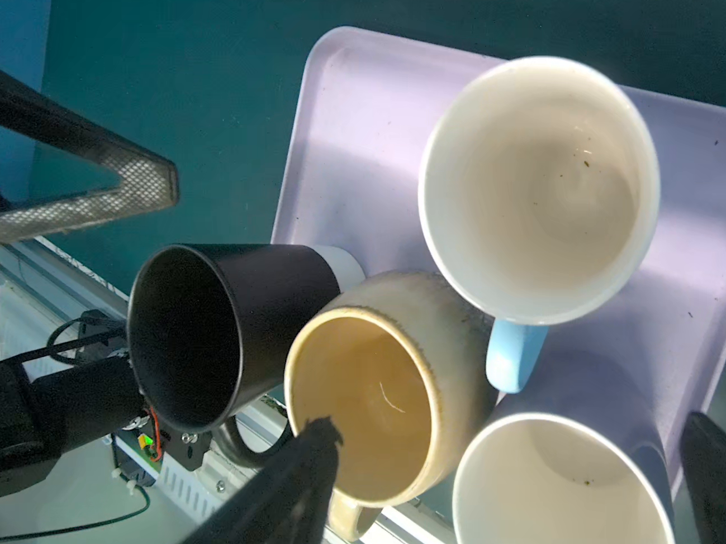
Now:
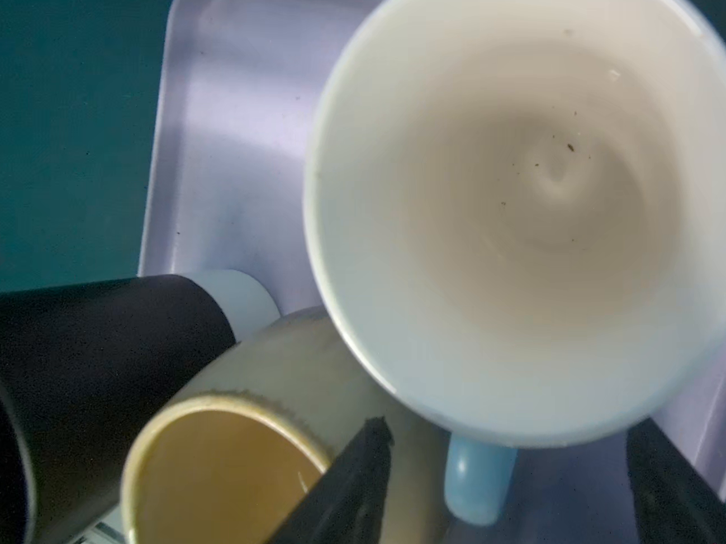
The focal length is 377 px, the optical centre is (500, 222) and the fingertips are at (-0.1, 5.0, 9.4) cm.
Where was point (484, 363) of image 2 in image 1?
[515, 289]
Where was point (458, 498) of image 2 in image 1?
[495, 372]
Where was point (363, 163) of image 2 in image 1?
[450, 169]
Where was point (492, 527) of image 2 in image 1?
[516, 401]
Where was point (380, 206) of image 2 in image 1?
[457, 194]
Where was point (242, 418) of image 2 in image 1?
[365, 322]
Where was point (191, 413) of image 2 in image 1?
[335, 318]
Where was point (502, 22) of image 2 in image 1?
[531, 93]
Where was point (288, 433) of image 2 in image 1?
[392, 332]
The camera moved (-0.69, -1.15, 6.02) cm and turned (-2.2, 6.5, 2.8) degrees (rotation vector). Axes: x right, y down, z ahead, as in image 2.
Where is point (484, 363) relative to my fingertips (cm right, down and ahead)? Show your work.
Match in image 1: (515, 289)
Lens distortion: small
Without the rotation = (515, 289) rotated by (2.2, -6.5, -2.8) degrees = (475, 274)
Disparity in y = 274 - 363 = -89 px
Pixels from centre = 274 - 222 = 52 px
Depth = (focal length · move down - pixels from centre · move ahead) / disparity = (377 · (-1.15) - 52 · 6.02) / (-89) = (-433.55 - 313.04) / (-89) = -746.59 / (-89) = 8.4 cm
Right of the camera = (x - centre x) · depth / focal length = (484 - 500) · 8.4 / 377 = -0.4 cm
Down from the camera = (y - centre y) · depth / focal length = (363 - 222) · 8.4 / 377 = 3.1 cm
Offset = (right, down, depth) - fingertips = (-0.4, 3.1, 8.4) - (-0.1, 5.0, 9.4) = (-0.3, -1.9, -1.0) cm
Between the fingers? no
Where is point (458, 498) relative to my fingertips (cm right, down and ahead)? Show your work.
Match in image 1: (495, 372)
Lens distortion: small
Without the rotation = (495, 372) rotated by (2.2, -6.5, -2.8) degrees = (459, 358)
Disparity in y = 358 - 498 = -140 px
Pixels from centre = 358 - 222 = 136 px
Depth = (focal length · move down - pixels from centre · move ahead) / disparity = (377 · (-1.15) - 136 · 6.02) / (-140) = (-433.55 - 818.72) / (-140) = -1252.27 / (-140) = 8.9 cm
Right of the camera ≈ -1.0 cm
Down from the camera ≈ 6.2 cm
Offset = (right, down, depth) - fingertips = (-1.0, 6.2, 8.9) - (-0.1, 5.0, 9.4) = (-0.9, 1.2, -0.5) cm
Between the fingers? yes
